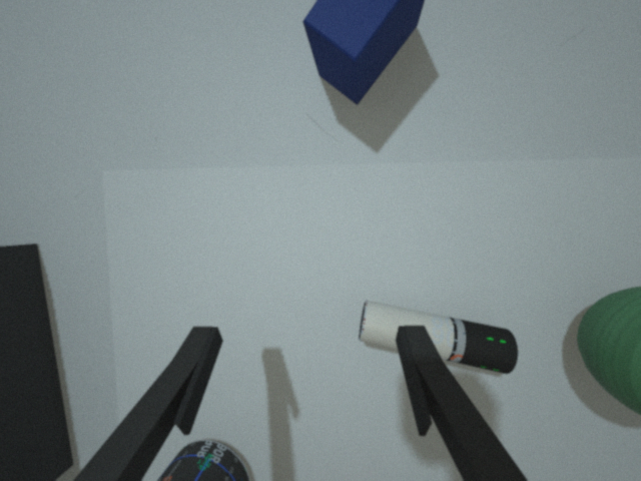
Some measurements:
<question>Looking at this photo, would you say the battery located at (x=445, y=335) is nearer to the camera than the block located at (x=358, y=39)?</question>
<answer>no</answer>
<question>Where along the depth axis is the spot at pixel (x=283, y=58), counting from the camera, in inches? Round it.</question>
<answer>I'd say 6 inches.</answer>
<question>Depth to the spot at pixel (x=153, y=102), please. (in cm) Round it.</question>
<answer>It's about 16 centimetres away.</answer>
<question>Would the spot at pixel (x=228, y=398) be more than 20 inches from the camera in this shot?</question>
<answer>no</answer>
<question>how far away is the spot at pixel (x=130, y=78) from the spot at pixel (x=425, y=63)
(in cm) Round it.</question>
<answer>Somewhere around 17 centimetres.</answer>
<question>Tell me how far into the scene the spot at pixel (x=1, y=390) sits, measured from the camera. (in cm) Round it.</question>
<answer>I'd say 16 centimetres.</answer>
